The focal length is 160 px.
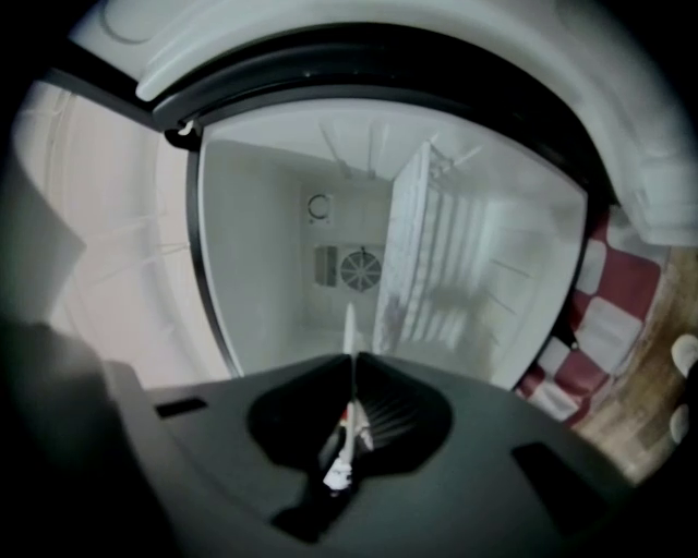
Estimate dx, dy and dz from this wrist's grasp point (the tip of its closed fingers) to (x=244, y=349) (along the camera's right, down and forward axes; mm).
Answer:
(-134, 45, 76)

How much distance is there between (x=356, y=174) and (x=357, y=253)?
14.2 cm

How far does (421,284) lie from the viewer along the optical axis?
0.340 metres

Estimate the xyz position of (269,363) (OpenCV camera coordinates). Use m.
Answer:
(-0.138, 0.148, 0.238)

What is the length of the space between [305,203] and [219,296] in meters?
0.227

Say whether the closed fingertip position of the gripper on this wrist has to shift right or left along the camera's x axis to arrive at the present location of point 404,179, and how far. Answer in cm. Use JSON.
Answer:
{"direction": "right", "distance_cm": 7.2}

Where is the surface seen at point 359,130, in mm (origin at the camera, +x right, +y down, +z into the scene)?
(6, -118, 108)

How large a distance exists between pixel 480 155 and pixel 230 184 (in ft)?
0.799

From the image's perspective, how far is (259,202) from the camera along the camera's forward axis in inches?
7.11

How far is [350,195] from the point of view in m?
0.288

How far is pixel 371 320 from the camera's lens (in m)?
0.373

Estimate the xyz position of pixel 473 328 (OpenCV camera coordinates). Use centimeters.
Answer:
(25.3, 11.2, 28.7)

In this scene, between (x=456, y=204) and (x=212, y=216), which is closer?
(x=212, y=216)

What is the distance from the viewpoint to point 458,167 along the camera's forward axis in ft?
0.486

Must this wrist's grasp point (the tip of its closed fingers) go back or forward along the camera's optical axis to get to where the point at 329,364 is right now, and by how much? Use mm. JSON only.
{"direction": "back", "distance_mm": 24}

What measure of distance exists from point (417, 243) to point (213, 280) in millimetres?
198

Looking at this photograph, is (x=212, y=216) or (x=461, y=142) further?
(x=212, y=216)

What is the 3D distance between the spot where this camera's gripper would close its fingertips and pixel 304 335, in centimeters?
29.7

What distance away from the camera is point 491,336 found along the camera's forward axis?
0.768 ft

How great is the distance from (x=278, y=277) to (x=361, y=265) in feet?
0.509

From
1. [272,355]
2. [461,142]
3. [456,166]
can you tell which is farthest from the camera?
[272,355]

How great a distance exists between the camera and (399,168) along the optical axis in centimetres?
18.8

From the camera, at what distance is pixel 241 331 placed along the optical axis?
17.7 centimetres

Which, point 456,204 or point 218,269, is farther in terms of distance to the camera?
point 456,204

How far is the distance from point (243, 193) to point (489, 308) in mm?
419

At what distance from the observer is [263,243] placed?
20.7 cm

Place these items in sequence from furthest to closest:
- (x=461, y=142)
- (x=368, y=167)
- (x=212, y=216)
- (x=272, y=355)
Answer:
(x=272, y=355)
(x=368, y=167)
(x=212, y=216)
(x=461, y=142)
